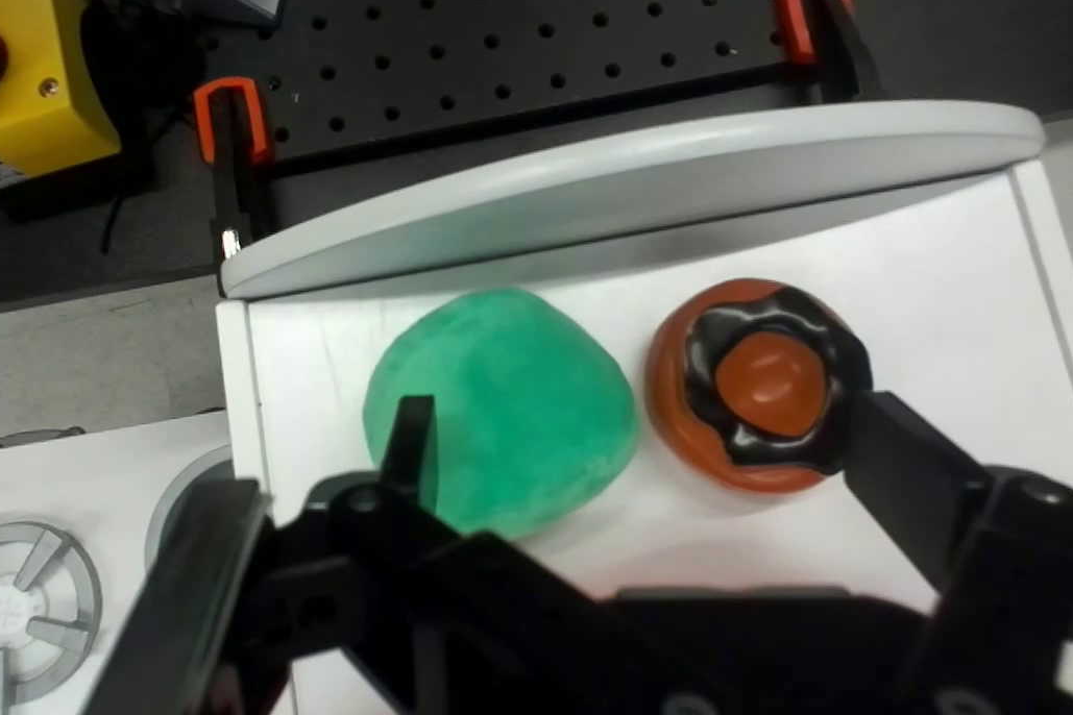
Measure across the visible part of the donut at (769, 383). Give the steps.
Physical span ~ 5.7 cm
Edge pixels: (715, 480), (792, 287)
Span in the image = sqrt((792 - 715)**2 + (480 - 287)**2) = 208 px
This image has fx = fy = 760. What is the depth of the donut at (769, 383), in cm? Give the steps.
Distance = focal length * physical span / span in the image = 760 * 5.7 / 208 = 20.8 cm
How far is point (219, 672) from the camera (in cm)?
8.3
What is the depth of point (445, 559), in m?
0.094
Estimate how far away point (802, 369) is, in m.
0.203
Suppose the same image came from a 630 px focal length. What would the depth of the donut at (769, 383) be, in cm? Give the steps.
Distance = focal length * physical span / span in the image = 630 * 5.7 / 208 = 17.3 cm
